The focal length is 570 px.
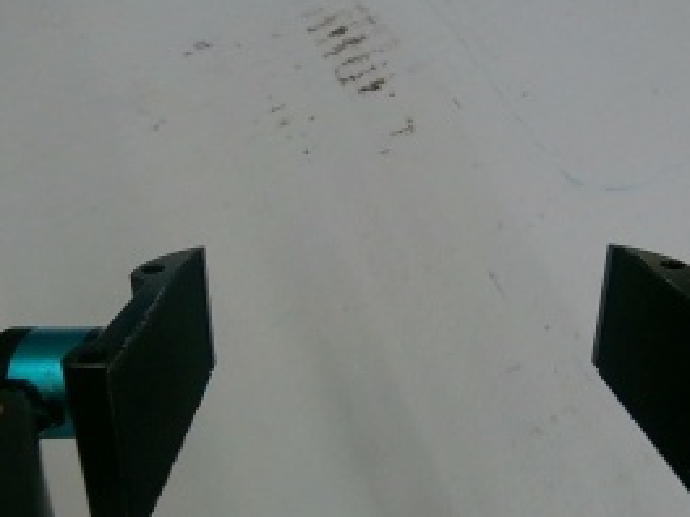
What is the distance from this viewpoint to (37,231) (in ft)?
0.917

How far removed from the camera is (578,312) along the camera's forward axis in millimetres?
265

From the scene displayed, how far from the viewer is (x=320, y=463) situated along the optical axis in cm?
23.7

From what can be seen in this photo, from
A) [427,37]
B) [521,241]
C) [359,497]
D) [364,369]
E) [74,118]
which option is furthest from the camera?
[427,37]

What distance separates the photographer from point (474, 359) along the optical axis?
0.255 metres

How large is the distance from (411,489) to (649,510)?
0.096 meters

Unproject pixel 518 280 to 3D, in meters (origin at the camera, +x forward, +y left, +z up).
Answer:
(0.271, -0.083, -0.011)

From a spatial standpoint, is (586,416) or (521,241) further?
(521,241)

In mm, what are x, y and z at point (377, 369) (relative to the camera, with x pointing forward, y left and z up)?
(253, -15, -49)

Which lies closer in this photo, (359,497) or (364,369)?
(359,497)

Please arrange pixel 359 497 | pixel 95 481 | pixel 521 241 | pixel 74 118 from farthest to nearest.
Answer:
pixel 74 118, pixel 521 241, pixel 359 497, pixel 95 481

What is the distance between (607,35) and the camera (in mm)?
333

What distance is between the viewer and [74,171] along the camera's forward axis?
29.3cm

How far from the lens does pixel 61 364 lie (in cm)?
6.7

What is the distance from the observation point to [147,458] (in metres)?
0.076

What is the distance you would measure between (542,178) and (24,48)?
301 mm

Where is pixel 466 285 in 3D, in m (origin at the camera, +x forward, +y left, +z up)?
(0.269, -0.058, -0.013)

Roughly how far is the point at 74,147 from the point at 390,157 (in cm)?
16.8

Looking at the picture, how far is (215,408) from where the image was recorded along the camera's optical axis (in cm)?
24.6

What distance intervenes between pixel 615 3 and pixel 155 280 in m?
0.359

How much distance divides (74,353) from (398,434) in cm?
19.2

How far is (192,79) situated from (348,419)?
0.204 metres

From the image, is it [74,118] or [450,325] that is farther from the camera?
[74,118]
